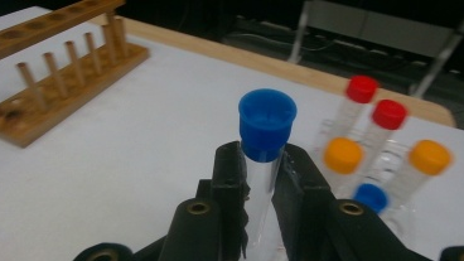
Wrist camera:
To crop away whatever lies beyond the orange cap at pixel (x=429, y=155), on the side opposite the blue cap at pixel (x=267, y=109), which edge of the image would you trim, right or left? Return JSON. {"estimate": "right"}
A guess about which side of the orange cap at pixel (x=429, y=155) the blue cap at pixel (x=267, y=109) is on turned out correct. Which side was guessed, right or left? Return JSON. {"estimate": "left"}
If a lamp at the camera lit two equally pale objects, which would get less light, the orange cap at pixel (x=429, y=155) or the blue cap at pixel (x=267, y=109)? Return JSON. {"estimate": "the orange cap"}
